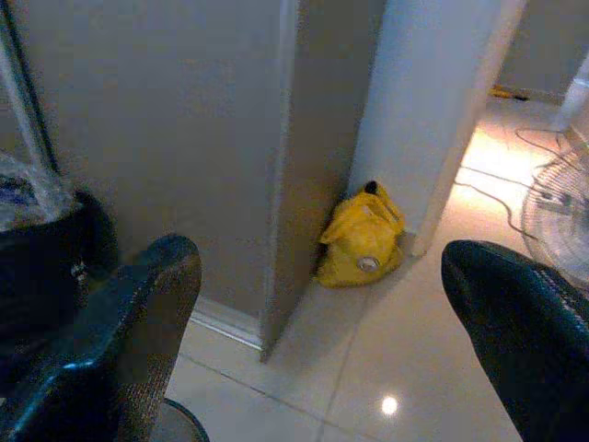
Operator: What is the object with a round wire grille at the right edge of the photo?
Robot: An electric fan
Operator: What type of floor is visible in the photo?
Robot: A glossy, light-coloured tiled floor
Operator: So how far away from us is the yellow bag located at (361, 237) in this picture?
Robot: around 100.4 centimetres
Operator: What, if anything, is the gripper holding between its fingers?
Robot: The gripper is not holding anything between its fingers.
